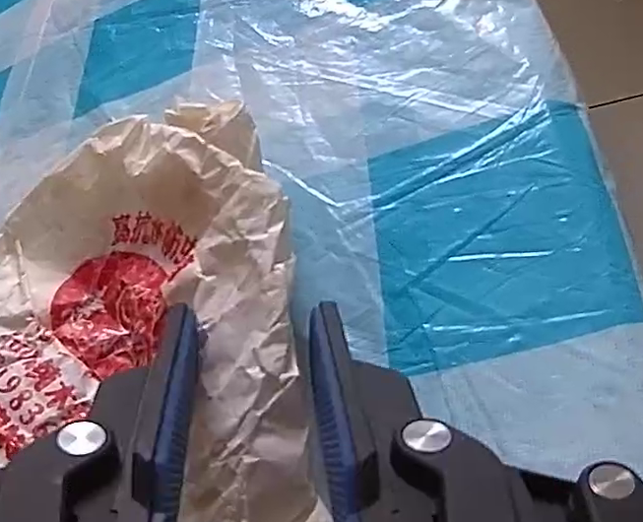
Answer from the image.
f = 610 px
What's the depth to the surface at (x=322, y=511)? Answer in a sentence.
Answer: From the lens, the surface at (x=322, y=511) is about 0.108 m away.
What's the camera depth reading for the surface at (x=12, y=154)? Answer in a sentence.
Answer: The distance between the lens and the surface at (x=12, y=154) is 0.218 m.
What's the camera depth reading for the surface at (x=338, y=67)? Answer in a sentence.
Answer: The camera depth at the surface at (x=338, y=67) is 0.168 m.
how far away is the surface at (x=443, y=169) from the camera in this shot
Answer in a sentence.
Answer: The depth of the surface at (x=443, y=169) is 0.140 m.
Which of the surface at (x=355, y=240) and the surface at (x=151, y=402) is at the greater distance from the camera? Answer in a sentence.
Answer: Given the surface at (x=355, y=240) and the surface at (x=151, y=402), the farther one from the lens is the surface at (x=355, y=240).
